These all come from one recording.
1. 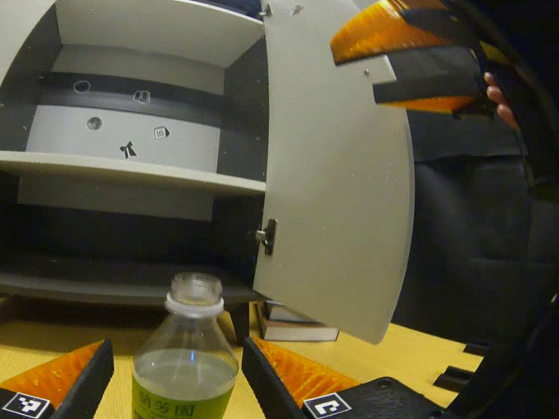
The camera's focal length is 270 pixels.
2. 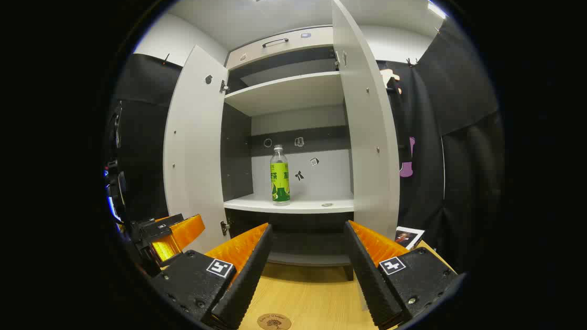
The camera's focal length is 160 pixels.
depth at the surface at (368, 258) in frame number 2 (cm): 8.0
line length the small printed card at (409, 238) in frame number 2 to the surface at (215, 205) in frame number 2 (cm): 71.6
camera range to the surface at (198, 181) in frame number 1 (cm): 37.0
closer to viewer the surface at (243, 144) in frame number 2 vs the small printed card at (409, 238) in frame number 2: small printed card at (409, 238) in frame number 2
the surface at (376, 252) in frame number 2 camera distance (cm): 8.6
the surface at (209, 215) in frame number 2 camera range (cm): 45.8
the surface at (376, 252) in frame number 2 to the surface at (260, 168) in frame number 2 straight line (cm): 72.3
